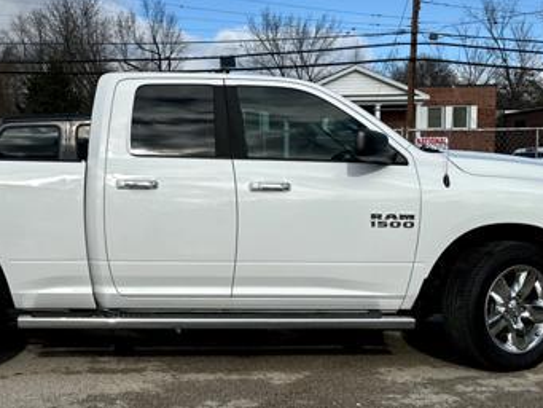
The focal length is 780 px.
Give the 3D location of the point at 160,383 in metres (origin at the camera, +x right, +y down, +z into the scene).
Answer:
(-0.74, 1.20, 5.14)

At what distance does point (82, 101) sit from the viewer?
139 ft

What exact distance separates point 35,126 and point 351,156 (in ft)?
19.3

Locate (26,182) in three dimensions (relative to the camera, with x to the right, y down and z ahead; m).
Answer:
(-1.60, -0.14, 4.97)

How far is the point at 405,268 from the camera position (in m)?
5.42

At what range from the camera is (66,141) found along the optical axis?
9.73 m

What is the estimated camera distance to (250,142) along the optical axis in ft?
17.4

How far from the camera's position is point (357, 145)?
5.21 m

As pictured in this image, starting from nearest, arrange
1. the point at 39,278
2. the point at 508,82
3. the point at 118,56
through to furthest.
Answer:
the point at 39,278, the point at 118,56, the point at 508,82

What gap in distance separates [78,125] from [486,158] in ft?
18.3

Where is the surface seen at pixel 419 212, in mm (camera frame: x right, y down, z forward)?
(980, 62, 5382)

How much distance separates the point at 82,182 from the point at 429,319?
104 inches

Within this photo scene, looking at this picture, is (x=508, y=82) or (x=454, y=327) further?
(x=508, y=82)

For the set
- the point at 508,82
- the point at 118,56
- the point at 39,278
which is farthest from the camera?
the point at 508,82

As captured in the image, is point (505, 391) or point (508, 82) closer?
point (505, 391)

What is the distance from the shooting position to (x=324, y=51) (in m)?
52.5

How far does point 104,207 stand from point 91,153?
1.23ft

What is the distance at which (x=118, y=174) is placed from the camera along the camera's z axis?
16.6 feet

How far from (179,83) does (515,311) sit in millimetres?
2815

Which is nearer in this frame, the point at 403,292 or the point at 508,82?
the point at 403,292

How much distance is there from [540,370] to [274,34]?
50.0 meters

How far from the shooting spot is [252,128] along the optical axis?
533 cm

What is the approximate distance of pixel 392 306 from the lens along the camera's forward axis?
550 cm
